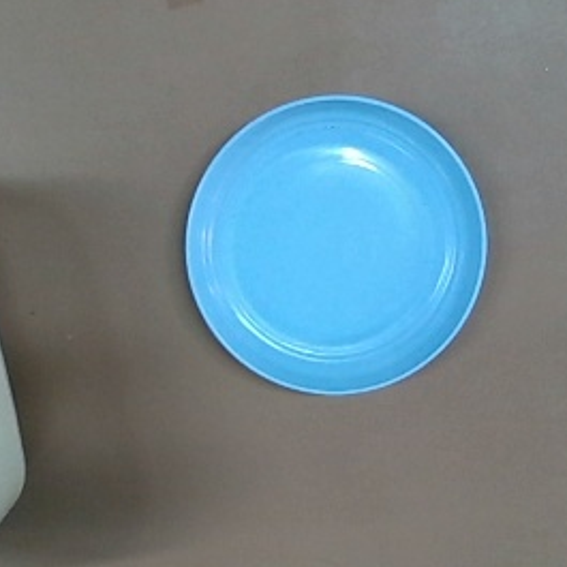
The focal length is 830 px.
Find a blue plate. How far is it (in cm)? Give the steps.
Pixel: (334, 234)
Opposite edges: (187, 244), (486, 244)
Size in the image = 486 − 187 = 299 px
Real size ≈ 19.8 cm
Depth = focal length × real size / size in the image = 830 × 19.8 / 299 = 55.0 cm
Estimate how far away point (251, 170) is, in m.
0.548
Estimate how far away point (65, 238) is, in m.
0.569
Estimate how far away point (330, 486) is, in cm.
59.8
